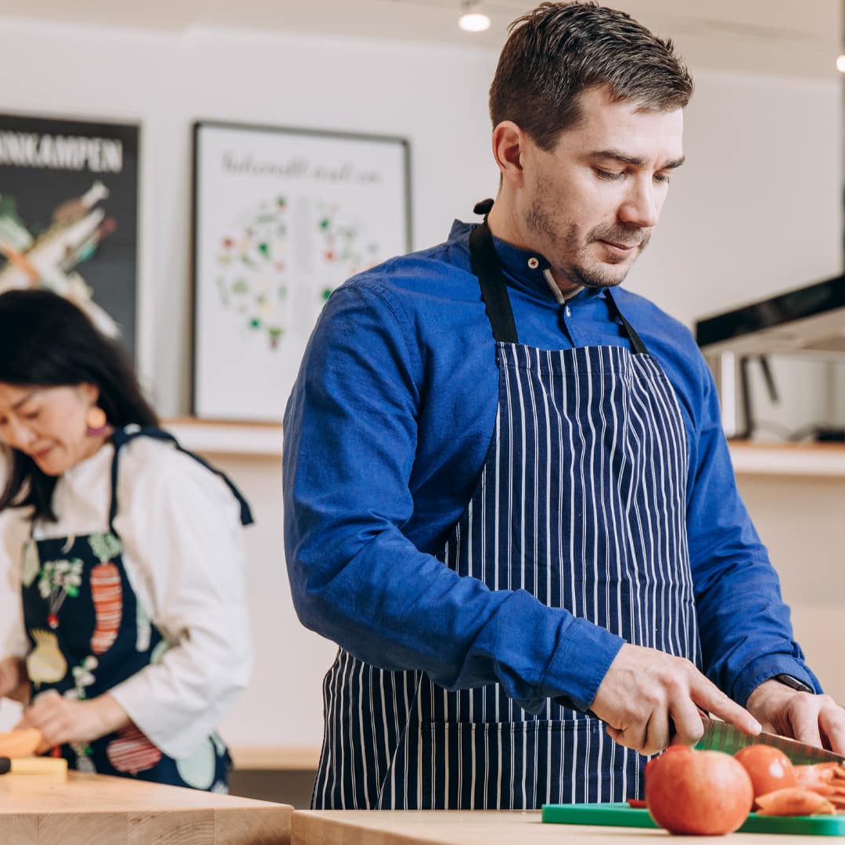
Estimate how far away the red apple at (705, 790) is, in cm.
104.6
